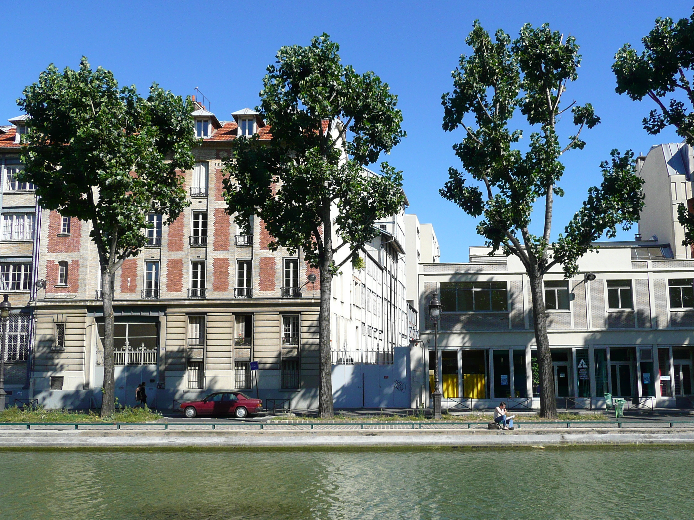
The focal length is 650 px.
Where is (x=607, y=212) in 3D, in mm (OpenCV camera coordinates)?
(10430, -1889, 25676)

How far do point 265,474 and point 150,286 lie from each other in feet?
80.4

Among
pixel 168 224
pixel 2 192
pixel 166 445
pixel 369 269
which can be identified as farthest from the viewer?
pixel 369 269

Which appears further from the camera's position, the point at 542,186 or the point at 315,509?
the point at 542,186

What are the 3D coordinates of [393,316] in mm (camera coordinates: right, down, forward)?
(4672, 5695, 65450)

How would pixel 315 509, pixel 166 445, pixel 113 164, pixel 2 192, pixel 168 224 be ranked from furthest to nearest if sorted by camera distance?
pixel 2 192, pixel 168 224, pixel 113 164, pixel 166 445, pixel 315 509

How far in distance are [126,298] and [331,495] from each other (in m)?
27.8

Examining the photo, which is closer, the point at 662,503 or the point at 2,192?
the point at 662,503

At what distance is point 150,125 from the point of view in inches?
1104

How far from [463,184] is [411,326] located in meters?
37.4

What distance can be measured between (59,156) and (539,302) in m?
21.1

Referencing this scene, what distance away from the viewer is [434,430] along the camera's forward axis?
70.8 feet

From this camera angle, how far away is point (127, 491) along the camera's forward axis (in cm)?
1520

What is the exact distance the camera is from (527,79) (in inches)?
1066

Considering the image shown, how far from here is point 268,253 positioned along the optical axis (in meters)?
38.2

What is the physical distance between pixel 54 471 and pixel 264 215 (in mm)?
13507

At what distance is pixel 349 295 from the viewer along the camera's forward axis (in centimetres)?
4355

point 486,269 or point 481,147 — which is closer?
point 481,147

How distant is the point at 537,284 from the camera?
88.6ft

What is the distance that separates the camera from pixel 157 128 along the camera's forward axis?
28.0 metres

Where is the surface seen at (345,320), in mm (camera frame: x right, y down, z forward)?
(-104, 3931, 41961)

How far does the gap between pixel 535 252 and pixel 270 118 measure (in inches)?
490

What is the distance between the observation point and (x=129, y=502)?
46.6 ft
